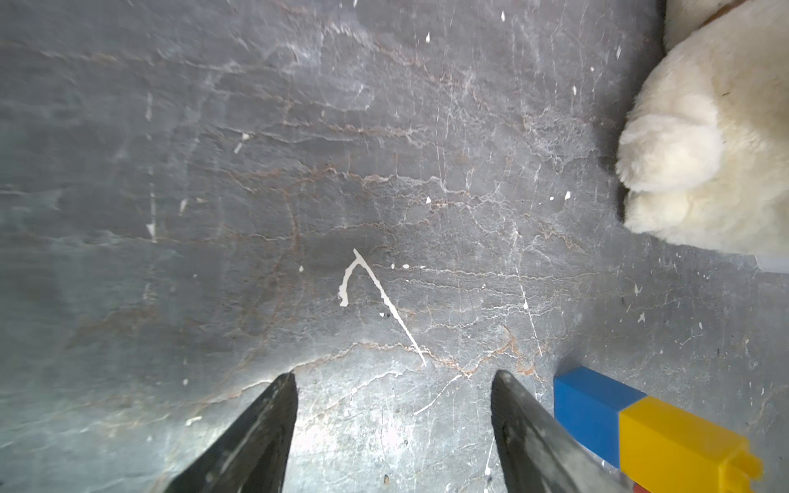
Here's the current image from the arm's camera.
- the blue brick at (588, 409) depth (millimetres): 168
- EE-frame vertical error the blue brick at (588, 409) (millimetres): down by 77
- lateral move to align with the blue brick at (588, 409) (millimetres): right by 119
